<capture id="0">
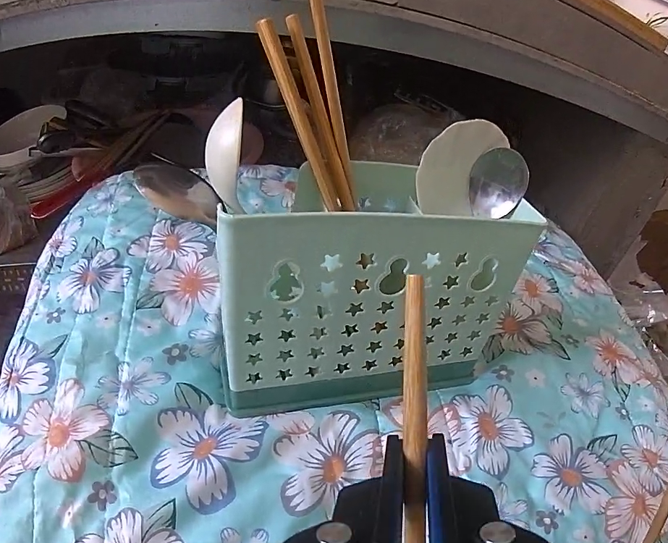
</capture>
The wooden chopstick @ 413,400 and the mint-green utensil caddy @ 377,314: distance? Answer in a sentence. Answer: The wooden chopstick @ 413,400 and the mint-green utensil caddy @ 377,314 sit about 134 mm from each other.
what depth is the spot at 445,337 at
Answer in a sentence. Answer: Along the camera's viewing axis, the spot at 445,337 is 283 mm out.
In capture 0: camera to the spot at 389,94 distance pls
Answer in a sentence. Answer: The camera is separated from the spot at 389,94 by 661 mm.
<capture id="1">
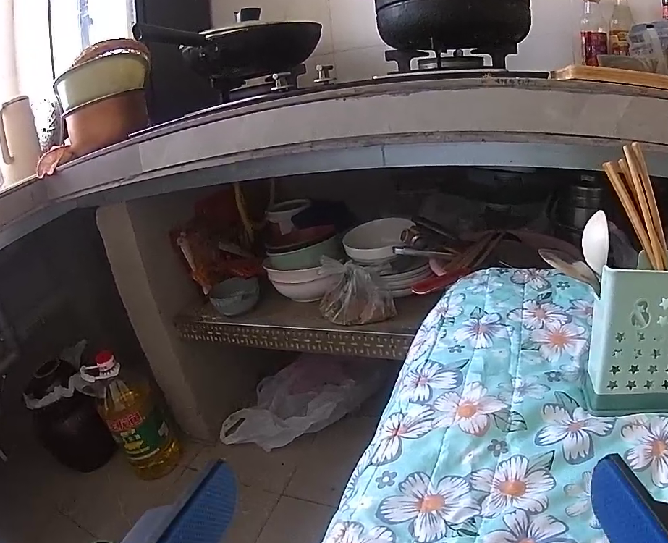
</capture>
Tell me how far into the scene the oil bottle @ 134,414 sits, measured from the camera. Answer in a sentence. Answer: Relative to the camera, the oil bottle @ 134,414 sits at a depth of 954 mm.
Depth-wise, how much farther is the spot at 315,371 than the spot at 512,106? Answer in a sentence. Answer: With the spot at 512,106 set to zero depth, the spot at 315,371 sits at 707 mm.
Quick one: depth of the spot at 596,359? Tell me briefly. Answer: The depth of the spot at 596,359 is 336 mm.
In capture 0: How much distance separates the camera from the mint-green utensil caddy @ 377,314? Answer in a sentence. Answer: Relative to the camera, the mint-green utensil caddy @ 377,314 sits at a depth of 252 mm.
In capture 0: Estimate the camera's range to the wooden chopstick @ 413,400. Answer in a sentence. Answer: The distance between the lens and the wooden chopstick @ 413,400 is 118 mm.
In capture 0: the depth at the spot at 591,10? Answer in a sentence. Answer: From where the picture was taken, the spot at 591,10 is about 320 mm away.
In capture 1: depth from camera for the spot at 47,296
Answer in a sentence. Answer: The range from the camera to the spot at 47,296 is 1256 mm.
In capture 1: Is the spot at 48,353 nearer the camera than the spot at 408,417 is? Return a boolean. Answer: False
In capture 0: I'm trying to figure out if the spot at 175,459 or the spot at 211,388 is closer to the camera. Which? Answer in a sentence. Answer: Of the spot at 175,459 and the spot at 211,388, nearest the camera position is the spot at 175,459.
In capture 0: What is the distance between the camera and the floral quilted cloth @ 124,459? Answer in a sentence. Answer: The floral quilted cloth @ 124,459 has a depth from the camera of 226 mm.
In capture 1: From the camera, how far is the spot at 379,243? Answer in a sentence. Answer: The z-distance from the camera to the spot at 379,243 is 921 mm.
